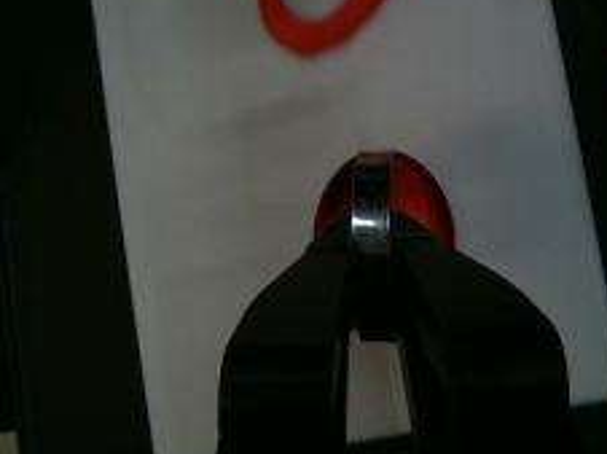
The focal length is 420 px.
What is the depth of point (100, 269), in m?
0.30
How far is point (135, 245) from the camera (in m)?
0.29
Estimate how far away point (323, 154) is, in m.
0.27
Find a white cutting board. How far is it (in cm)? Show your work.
Position in the image: (226, 143)
Edges: (115, 153), (564, 90)
Apparent span = sqrt((564 - 115)^2 + (153 - 90)^2) = 453 px
Actual span ≈ 29.6 cm
Depth = focal length * actual span / apparent span = 420 * 29.6 / 453 = 27.4 cm
